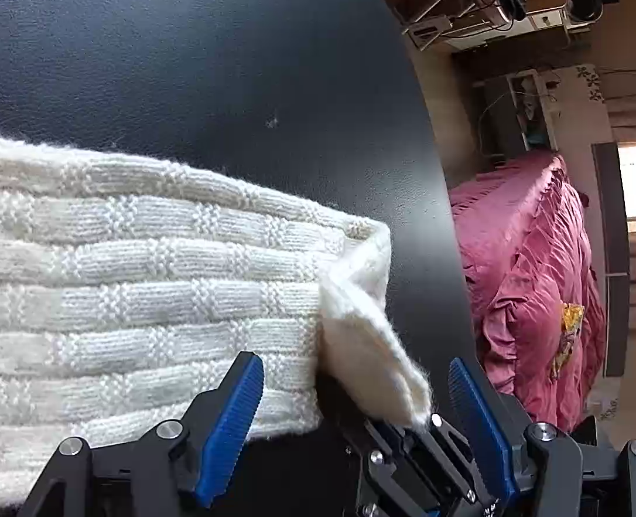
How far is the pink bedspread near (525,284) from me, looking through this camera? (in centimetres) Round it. Around 68 centimetres.
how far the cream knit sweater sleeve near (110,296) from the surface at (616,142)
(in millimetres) My estimate is 2647 millimetres.
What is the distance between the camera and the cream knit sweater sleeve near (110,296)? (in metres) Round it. Depth: 0.12 metres.
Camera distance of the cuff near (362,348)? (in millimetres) Looks like 154 millimetres.
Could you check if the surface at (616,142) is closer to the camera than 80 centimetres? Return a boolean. false
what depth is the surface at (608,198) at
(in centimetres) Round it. Around 181 centimetres.
